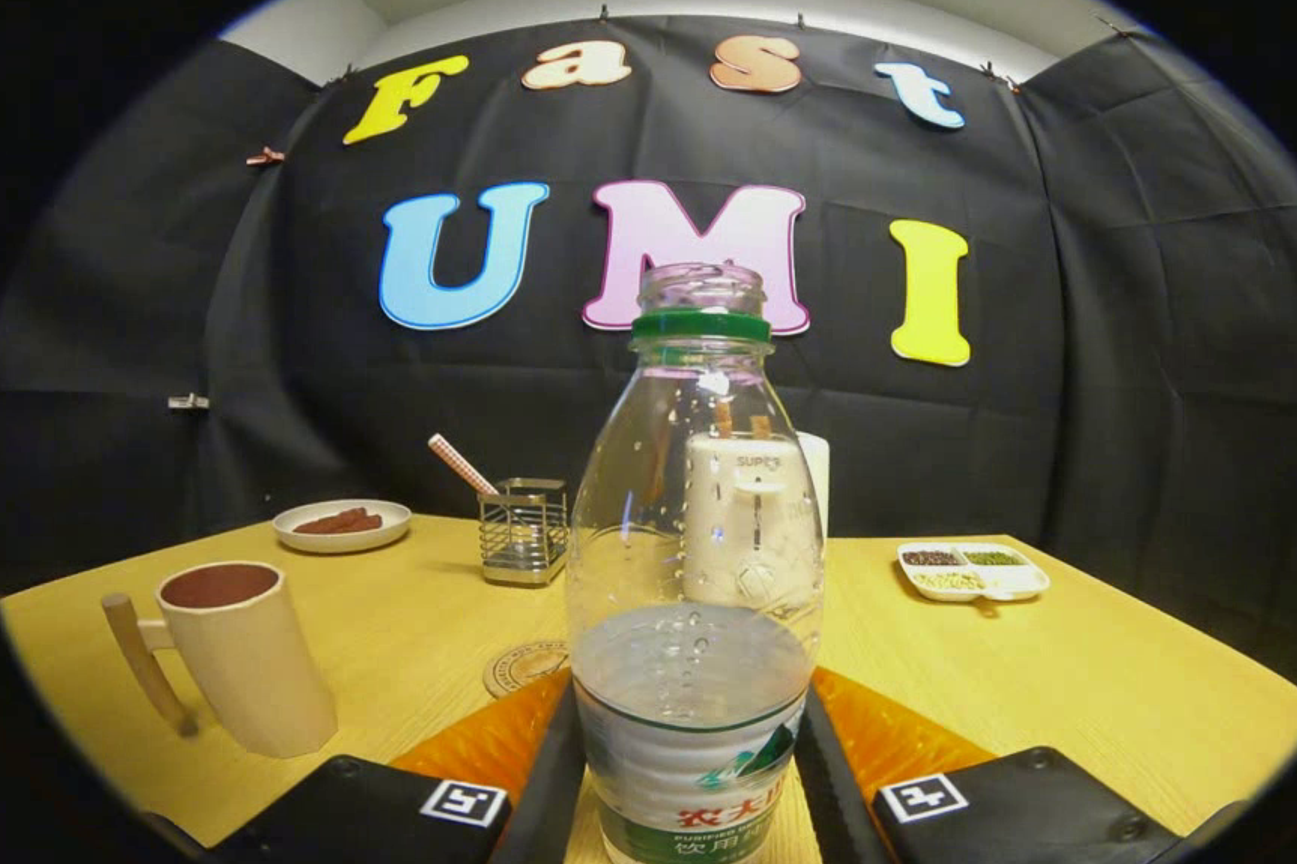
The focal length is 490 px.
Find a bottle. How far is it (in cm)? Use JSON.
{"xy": [696, 574], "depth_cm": 9.8}
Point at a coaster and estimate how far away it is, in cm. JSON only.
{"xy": [535, 657], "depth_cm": 30.0}
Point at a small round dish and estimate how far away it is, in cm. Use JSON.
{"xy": [355, 540], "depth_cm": 48.5}
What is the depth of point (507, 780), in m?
0.080
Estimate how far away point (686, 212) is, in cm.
68.4
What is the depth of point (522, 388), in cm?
71.0
